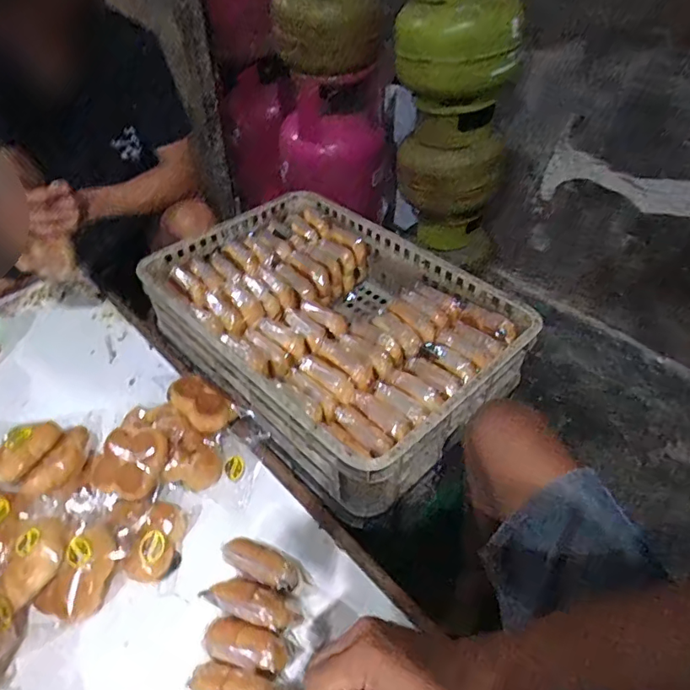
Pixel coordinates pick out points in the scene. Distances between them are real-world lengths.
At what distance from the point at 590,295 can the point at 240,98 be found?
1054 millimetres

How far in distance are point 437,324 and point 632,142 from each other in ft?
1.841

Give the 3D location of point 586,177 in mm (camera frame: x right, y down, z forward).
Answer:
(520, -360, 1093)

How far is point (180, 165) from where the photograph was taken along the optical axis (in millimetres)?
957

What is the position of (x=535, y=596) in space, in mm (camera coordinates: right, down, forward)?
(195, 258, 520)

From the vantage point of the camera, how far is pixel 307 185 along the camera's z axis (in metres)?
1.481

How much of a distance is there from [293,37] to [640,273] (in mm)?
945

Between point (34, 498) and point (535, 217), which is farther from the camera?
point (535, 217)

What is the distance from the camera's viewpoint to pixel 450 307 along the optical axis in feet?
2.766

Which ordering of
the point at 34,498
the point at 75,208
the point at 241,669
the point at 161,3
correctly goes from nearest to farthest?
the point at 241,669, the point at 34,498, the point at 75,208, the point at 161,3

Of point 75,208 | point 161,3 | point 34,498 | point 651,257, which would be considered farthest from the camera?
point 161,3

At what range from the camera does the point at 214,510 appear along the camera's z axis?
0.756m

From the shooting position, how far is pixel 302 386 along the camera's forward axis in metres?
0.745

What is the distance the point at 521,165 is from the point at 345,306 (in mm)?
543

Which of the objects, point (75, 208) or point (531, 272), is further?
point (531, 272)

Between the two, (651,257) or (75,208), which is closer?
(75,208)

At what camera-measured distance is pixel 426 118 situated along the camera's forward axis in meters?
1.014

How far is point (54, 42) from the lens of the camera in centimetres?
89.4

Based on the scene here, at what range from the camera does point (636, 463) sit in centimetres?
102.8

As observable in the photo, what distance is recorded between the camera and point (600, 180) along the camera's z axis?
1083 millimetres

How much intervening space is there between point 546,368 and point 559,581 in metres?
0.752

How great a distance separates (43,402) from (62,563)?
0.344m

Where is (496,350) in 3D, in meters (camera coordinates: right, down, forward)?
(0.235, 0.009, 0.788)
